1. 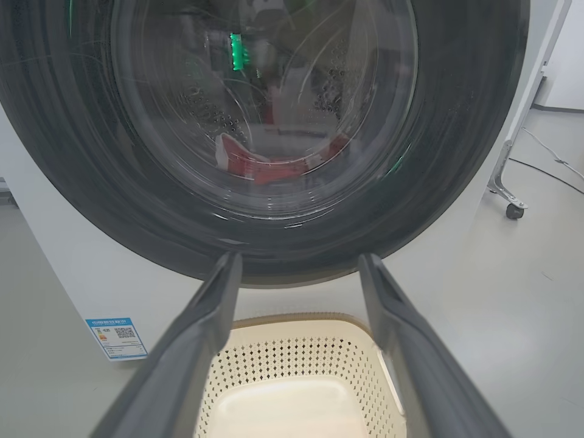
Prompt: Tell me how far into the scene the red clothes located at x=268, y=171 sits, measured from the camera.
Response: 15.3 inches

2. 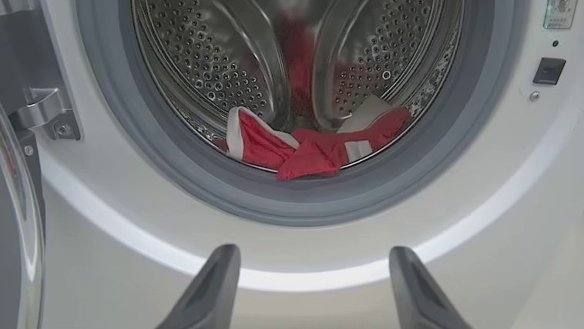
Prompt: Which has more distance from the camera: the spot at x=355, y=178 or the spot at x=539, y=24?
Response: the spot at x=355, y=178

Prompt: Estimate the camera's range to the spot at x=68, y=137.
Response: 12.1 inches

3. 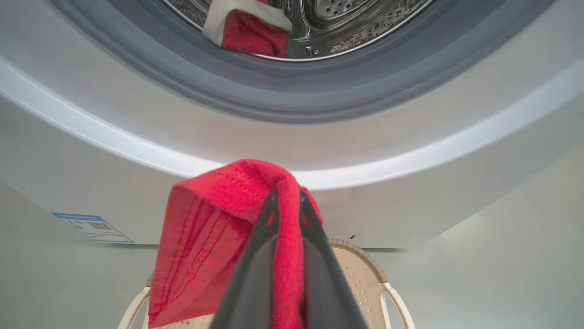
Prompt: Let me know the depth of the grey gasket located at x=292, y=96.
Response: 6.8 inches

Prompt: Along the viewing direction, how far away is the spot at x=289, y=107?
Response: 7.0 inches

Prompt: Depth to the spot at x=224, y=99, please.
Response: 6.7 inches

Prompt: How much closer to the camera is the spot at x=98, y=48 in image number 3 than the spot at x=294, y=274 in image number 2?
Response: 9.8 inches

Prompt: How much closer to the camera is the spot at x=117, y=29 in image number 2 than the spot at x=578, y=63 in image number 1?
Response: 76.9 inches

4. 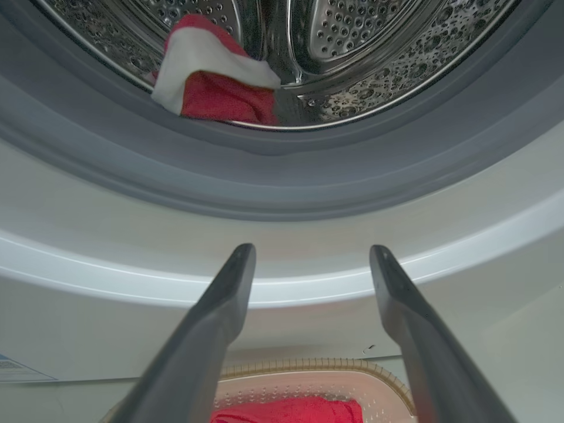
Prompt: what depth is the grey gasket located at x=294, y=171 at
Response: 6.2 inches

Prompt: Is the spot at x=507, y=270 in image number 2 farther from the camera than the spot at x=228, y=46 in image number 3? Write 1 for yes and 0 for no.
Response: 1

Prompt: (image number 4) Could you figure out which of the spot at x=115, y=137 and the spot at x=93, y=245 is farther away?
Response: the spot at x=93, y=245

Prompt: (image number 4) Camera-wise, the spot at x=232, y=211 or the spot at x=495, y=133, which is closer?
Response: the spot at x=495, y=133

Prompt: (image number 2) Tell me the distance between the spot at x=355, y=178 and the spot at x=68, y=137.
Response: 9.4 inches

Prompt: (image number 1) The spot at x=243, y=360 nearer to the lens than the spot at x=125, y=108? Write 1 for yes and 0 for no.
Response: 0

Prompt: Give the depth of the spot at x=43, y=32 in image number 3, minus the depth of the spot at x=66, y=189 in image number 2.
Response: -7.7 inches

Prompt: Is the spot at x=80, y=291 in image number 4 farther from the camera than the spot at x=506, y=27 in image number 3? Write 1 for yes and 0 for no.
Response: 1

